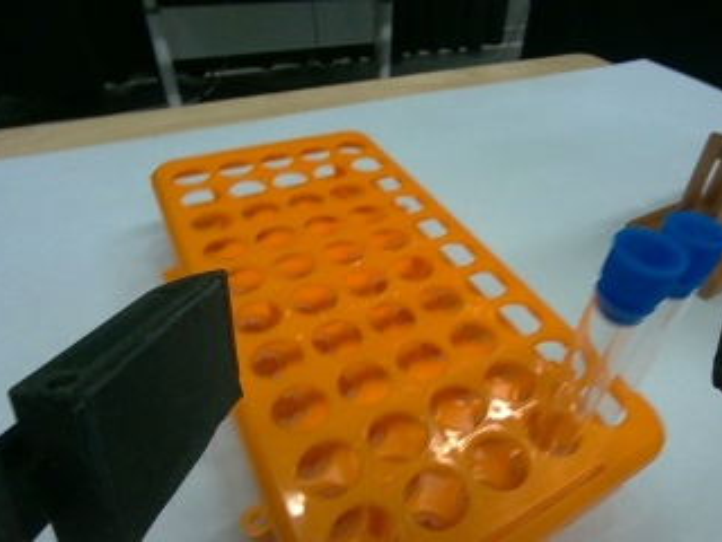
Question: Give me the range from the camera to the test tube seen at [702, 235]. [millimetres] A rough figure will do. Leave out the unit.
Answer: 123

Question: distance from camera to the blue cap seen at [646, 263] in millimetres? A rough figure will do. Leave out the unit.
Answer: 107

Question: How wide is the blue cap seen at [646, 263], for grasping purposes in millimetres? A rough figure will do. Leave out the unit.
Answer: 15

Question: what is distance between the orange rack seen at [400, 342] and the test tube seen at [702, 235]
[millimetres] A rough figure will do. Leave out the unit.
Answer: 104

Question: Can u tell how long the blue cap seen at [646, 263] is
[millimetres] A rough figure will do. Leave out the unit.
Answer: 22

